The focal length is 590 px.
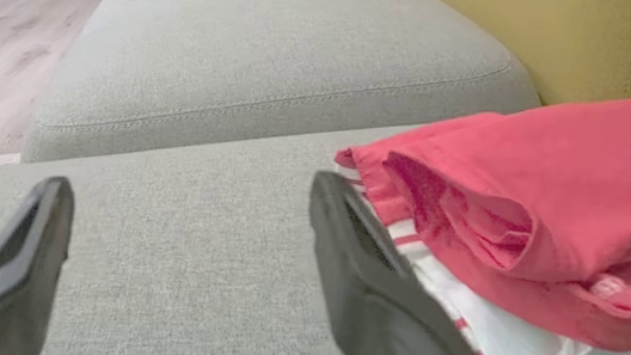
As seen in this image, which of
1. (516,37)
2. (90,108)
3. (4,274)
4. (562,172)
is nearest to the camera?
(4,274)

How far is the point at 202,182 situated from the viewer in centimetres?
36.9

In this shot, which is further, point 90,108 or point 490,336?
point 90,108

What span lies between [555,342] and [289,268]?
118mm

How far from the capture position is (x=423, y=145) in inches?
10.40

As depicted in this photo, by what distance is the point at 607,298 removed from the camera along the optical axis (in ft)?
0.648

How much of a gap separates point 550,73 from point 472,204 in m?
0.486

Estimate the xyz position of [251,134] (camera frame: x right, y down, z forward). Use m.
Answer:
(-0.065, -0.044, 0.600)

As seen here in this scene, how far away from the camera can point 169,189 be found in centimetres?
36.0

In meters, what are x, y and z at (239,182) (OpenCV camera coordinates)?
(-0.047, 0.003, 0.367)

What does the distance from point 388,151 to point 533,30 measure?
48.2 centimetres

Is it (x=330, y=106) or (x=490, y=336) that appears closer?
(x=490, y=336)

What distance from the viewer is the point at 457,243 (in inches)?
9.77

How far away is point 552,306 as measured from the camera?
206mm

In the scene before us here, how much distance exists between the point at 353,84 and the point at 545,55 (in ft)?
0.695

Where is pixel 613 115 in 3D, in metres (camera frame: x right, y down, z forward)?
(0.123, -0.027, 0.278)

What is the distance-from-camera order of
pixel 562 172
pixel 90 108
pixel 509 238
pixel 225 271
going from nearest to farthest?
pixel 509 238 → pixel 562 172 → pixel 225 271 → pixel 90 108

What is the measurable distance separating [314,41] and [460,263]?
1.518ft

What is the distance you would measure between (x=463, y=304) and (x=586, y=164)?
0.239 ft

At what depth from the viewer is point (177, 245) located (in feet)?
0.990

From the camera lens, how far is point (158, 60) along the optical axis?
2.137 feet

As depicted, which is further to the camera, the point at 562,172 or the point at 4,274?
the point at 562,172

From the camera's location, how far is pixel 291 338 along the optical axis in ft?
0.814
